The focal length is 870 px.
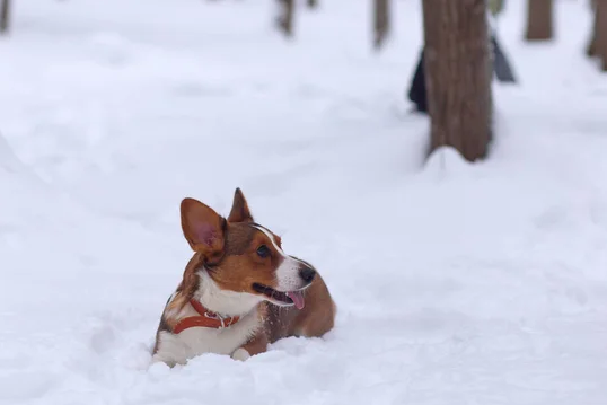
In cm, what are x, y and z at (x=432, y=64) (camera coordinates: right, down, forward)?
(127, -136, 853)

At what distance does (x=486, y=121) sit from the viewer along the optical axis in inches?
338

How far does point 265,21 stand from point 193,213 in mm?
21882

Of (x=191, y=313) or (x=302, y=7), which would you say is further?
(x=302, y=7)

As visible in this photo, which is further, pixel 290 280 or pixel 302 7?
pixel 302 7

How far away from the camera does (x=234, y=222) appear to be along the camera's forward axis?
4.98 m

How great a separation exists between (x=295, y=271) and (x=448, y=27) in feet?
14.7

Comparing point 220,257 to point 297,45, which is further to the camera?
point 297,45

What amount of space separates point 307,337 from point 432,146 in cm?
392

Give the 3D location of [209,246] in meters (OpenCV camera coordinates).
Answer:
(-0.51, 0.24, 4.66)

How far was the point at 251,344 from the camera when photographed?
474 centimetres

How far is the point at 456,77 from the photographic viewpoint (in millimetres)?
8370

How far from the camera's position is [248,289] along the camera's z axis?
15.4ft

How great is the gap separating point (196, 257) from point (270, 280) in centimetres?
45

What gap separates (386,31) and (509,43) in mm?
3006

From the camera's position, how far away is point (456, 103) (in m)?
8.41

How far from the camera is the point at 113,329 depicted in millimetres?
5357

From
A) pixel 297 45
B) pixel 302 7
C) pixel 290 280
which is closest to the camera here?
pixel 290 280

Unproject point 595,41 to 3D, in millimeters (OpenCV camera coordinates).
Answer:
(4852, -2684, 14354)

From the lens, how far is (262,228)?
488cm

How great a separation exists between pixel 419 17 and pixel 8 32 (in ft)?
54.9

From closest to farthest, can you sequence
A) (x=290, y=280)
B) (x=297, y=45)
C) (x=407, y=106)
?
(x=290, y=280)
(x=407, y=106)
(x=297, y=45)

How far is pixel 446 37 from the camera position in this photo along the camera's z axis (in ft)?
27.4
